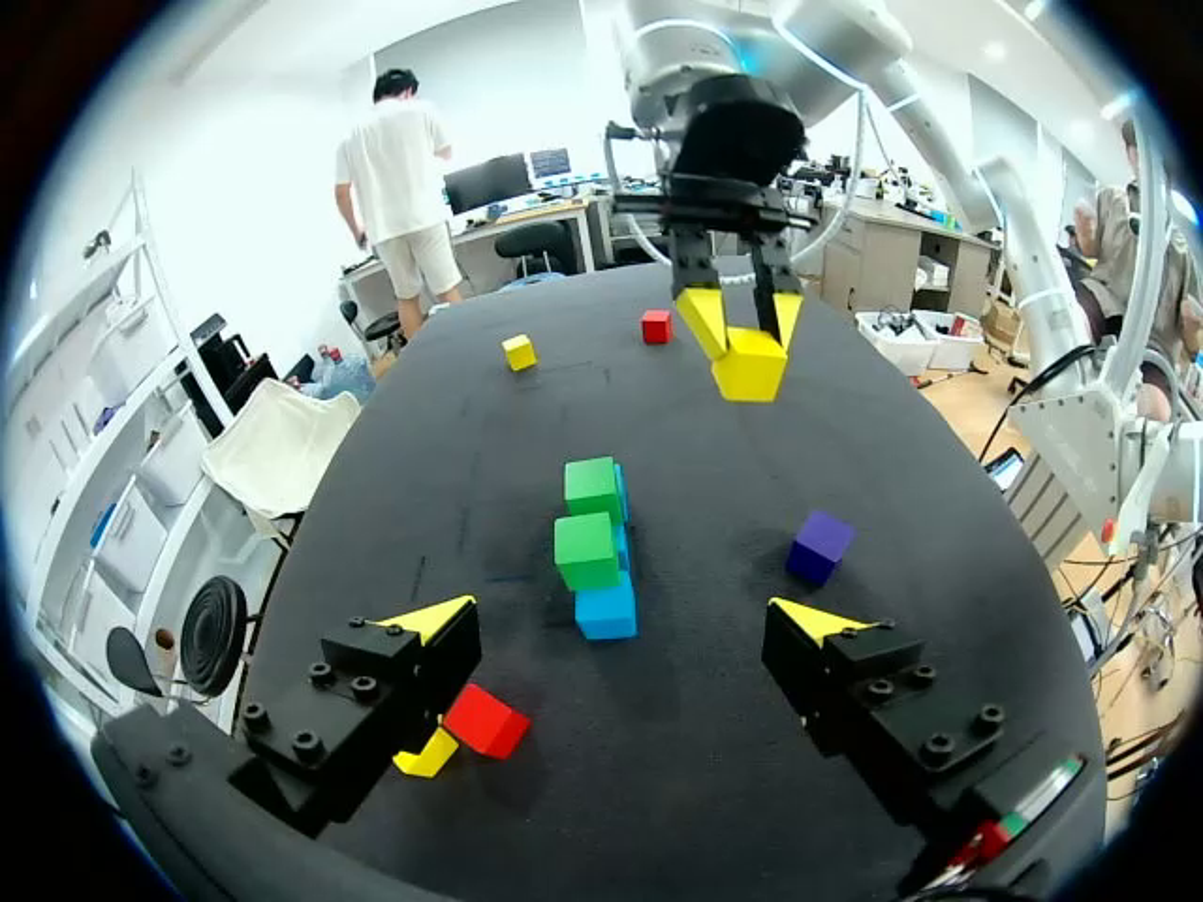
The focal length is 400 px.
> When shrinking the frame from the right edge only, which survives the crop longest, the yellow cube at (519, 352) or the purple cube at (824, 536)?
the yellow cube
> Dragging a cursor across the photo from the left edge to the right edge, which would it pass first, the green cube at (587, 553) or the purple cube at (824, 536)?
the green cube
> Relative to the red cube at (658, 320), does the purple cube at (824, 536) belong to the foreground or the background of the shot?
the foreground
